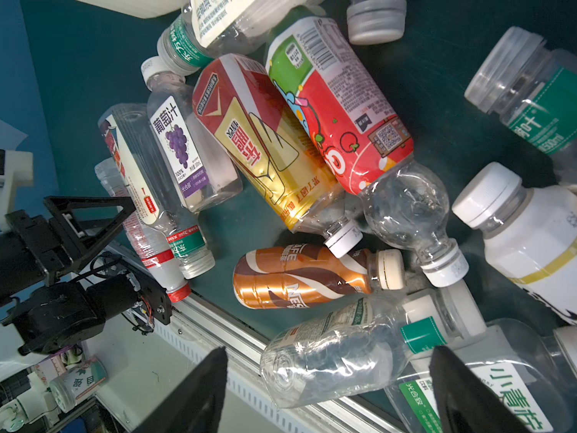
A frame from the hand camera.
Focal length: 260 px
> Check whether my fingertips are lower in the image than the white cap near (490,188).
yes
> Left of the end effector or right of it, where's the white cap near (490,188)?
right
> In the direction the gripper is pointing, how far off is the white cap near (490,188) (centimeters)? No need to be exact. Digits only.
9
